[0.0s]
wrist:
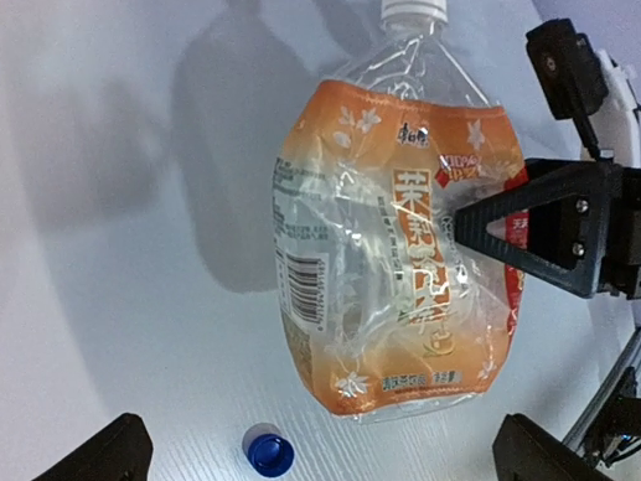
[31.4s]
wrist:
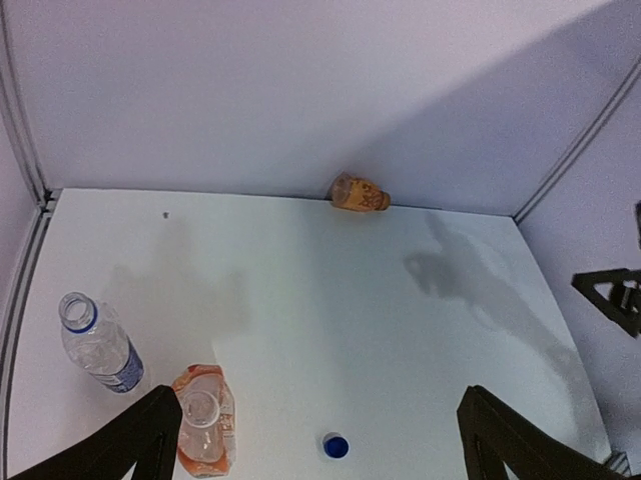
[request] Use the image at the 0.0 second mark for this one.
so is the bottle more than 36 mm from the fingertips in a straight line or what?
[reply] yep
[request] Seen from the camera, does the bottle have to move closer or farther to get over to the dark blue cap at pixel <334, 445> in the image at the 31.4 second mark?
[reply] farther
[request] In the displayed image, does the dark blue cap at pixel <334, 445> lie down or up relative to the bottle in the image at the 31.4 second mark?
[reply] down
